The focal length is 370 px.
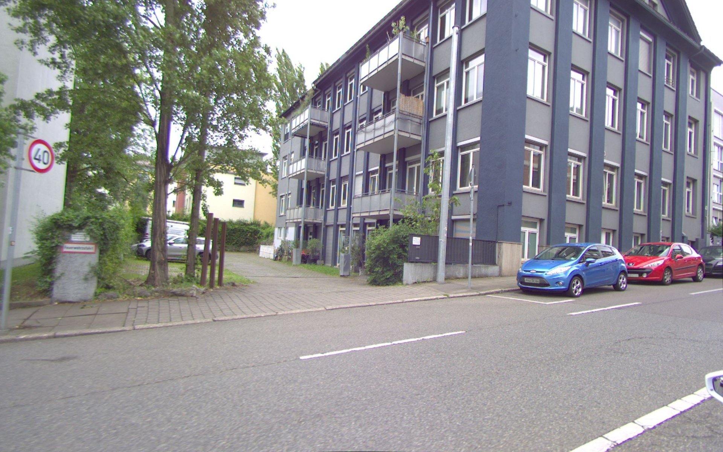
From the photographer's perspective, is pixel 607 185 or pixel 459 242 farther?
pixel 607 185

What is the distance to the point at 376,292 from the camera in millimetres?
10299

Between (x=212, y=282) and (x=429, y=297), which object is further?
(x=212, y=282)

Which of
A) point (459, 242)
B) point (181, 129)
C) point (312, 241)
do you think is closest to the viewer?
point (181, 129)

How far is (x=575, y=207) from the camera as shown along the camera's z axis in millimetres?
17331

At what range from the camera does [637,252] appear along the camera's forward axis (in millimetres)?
13801

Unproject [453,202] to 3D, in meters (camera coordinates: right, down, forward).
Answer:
(3.56, -0.99, 14.79)

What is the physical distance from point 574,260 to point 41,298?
42.7 ft

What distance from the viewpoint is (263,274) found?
17997 mm

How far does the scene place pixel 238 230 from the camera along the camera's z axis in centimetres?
4412

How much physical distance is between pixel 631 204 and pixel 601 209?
3.40 metres

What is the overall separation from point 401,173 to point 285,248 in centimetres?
1358

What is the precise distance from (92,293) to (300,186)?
88.5ft

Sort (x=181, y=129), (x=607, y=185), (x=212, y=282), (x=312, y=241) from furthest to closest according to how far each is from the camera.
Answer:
(x=312, y=241) > (x=607, y=185) > (x=212, y=282) > (x=181, y=129)

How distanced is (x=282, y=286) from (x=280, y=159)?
2933 cm

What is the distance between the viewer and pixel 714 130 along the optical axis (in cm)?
3284

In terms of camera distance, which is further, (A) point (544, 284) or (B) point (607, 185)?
(B) point (607, 185)

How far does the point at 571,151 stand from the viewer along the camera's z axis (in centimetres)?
1734

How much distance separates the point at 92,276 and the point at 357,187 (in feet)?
60.3

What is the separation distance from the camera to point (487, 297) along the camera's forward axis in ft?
31.9

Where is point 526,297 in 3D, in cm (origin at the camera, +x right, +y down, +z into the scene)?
(424, 171, 969)

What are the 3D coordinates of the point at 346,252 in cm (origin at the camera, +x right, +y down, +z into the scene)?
(-104, 134, 2122)

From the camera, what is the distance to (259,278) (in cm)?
1543
